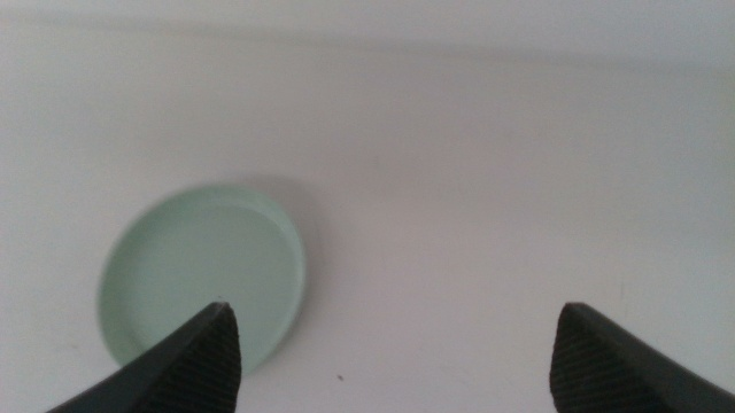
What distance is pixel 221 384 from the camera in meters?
0.107

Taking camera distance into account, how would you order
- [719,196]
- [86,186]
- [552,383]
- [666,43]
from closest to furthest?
[552,383]
[719,196]
[666,43]
[86,186]

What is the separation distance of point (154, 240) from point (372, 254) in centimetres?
21.6

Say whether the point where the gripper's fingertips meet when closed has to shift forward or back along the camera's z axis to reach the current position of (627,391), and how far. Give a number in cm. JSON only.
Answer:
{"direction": "back", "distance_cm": 3.0}

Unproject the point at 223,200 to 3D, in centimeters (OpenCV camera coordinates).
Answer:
(-13.8, -0.9, 52.3)

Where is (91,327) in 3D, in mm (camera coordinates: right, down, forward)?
(-250, 111, 486)

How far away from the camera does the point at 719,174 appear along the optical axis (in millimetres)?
467

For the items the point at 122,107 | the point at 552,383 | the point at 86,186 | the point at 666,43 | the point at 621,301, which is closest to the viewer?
the point at 552,383

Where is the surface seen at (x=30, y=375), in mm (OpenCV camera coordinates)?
(-299, 152, 472)

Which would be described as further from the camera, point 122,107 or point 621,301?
point 122,107

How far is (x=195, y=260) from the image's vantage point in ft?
1.641

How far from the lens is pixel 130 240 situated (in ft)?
1.636

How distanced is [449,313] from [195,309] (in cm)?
22.9

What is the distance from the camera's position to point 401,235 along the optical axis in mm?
483

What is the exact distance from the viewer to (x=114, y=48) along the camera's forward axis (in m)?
0.645

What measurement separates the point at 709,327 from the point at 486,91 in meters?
0.292

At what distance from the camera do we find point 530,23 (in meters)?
0.511

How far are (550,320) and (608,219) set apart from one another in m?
0.110

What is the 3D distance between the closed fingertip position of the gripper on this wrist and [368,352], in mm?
329

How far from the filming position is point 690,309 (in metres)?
0.419

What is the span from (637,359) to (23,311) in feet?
1.840

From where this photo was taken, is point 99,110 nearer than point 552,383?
No

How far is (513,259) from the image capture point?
0.457m

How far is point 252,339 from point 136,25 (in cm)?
42.8

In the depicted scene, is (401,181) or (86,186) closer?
(401,181)

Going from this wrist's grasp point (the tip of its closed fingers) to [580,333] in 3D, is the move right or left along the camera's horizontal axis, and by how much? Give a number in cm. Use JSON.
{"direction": "right", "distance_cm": 3.7}

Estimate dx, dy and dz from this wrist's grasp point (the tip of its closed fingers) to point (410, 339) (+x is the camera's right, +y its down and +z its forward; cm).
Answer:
(3.5, 7.7, 31.7)
